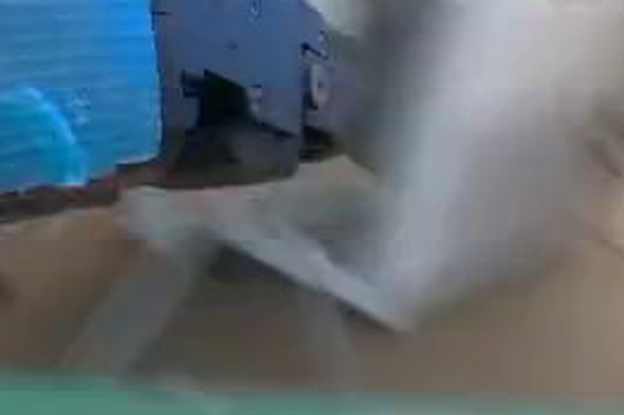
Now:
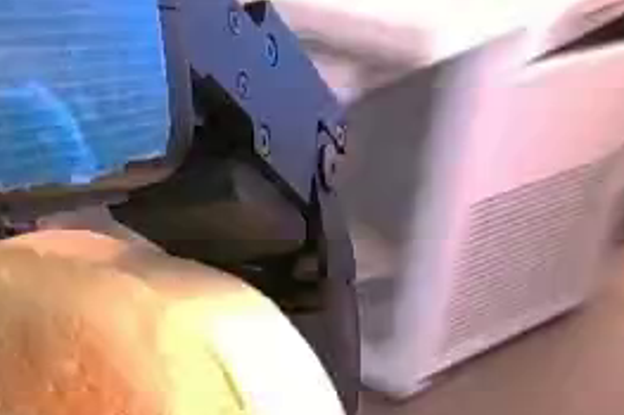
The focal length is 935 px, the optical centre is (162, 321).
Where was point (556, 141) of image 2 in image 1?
[547, 67]
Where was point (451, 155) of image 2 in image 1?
[445, 77]
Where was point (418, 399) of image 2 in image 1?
[398, 319]
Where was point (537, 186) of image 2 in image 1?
[526, 112]
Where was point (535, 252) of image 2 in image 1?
[519, 178]
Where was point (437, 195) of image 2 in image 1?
[428, 117]
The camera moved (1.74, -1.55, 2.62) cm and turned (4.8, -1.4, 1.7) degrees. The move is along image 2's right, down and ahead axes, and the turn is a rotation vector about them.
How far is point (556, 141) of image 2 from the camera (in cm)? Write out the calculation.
In image 1: (547, 67)
Lens distortion: small
With the camera's turn undone = (547, 67) rotated by (-4.8, 1.4, -1.7) degrees = (560, 136)
Parallax in y = 136 - 141 = -5 px, too small to triangulate
Depth ≈ 159.8 cm
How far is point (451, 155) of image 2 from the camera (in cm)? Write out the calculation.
In image 1: (445, 77)
Lens distortion: small
With the camera's turn undone = (445, 77) rotated by (-4.8, 1.4, -1.7) degrees = (458, 149)
Parallax in x = 458 - 451 = 7 px, too small to triangulate
Depth ≈ 139.1 cm
